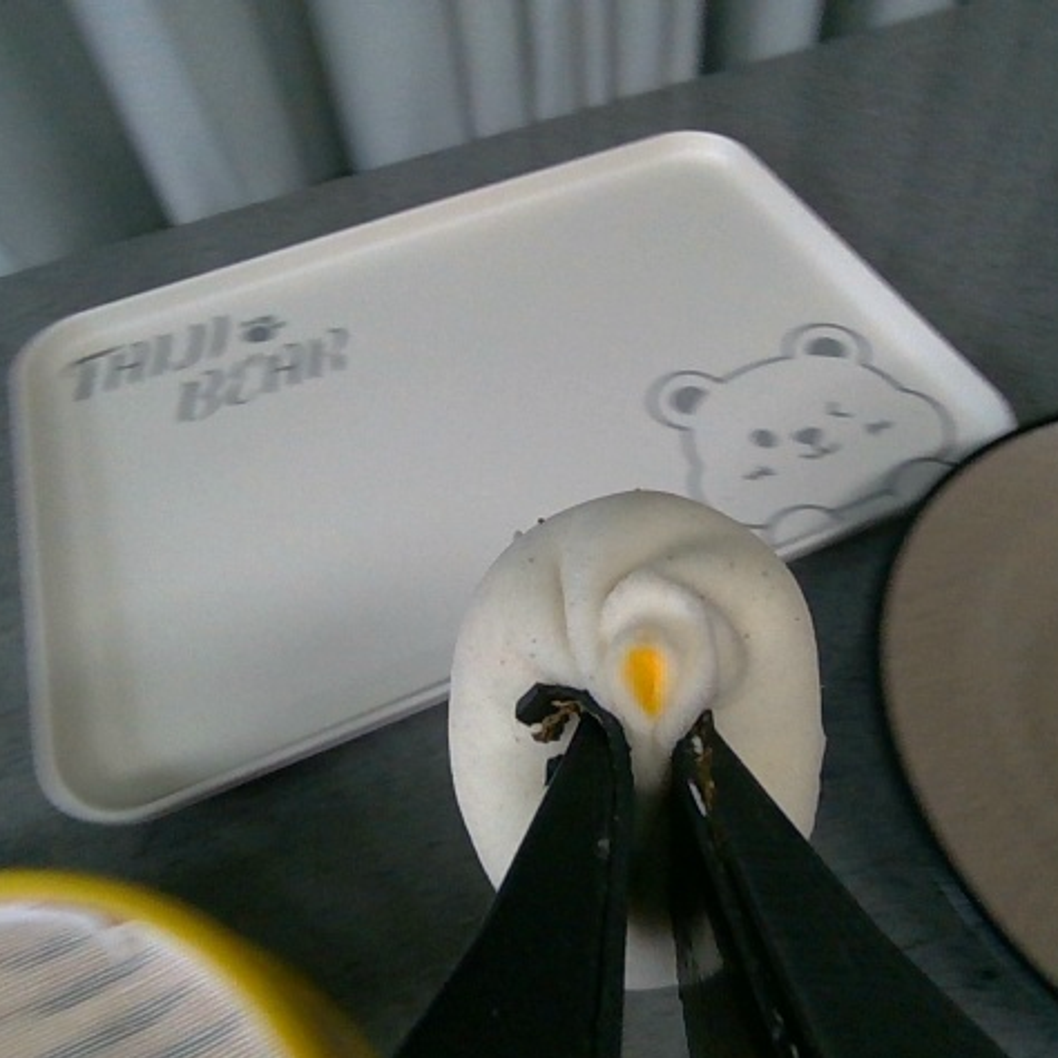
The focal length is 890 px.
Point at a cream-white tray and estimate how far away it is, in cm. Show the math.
Location: (282, 451)
Edge pixels: (25, 600), (866, 268)
Size in pixels = √((866 - 25)² + (600 - 268)²) = 904 px
Real size ≈ 38.6 cm
Distance from the camera = focal length × real size / size in pixels = 890 × 38.6 / 904 = 38.0 cm
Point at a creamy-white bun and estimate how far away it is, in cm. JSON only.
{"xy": [639, 601], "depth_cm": 9.5}
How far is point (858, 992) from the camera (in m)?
0.062
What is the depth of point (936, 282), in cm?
42.9
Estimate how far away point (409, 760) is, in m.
0.299
